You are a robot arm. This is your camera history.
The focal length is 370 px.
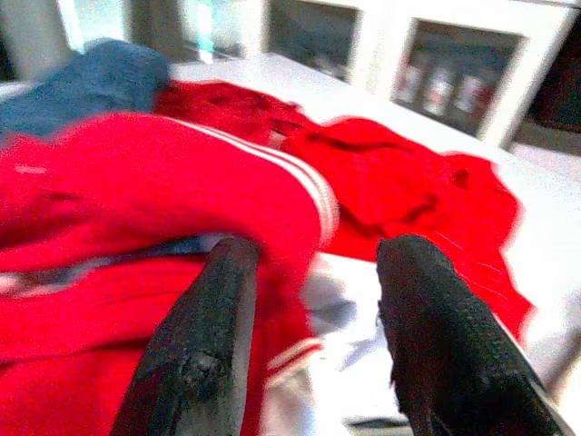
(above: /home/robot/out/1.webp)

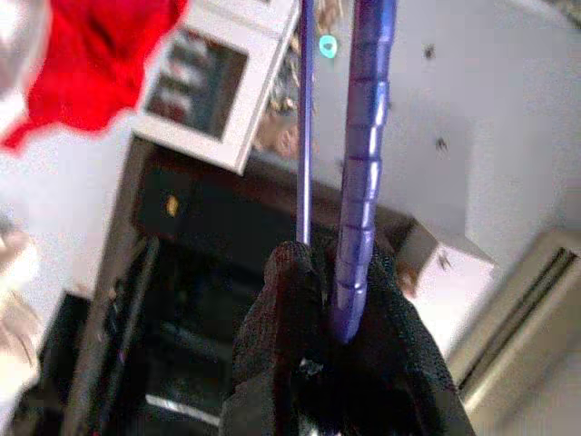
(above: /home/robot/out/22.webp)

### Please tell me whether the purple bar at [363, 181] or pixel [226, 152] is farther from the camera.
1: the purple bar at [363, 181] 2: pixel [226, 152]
2

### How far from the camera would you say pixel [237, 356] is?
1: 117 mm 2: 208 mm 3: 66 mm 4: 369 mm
3

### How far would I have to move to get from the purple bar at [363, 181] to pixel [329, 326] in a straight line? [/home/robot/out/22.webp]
27 mm.

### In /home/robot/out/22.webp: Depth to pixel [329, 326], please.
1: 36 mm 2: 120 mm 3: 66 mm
3

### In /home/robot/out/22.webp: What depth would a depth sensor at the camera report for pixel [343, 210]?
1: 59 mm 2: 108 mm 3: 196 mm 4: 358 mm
1

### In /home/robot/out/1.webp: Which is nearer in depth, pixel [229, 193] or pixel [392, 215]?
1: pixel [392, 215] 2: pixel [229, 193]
2

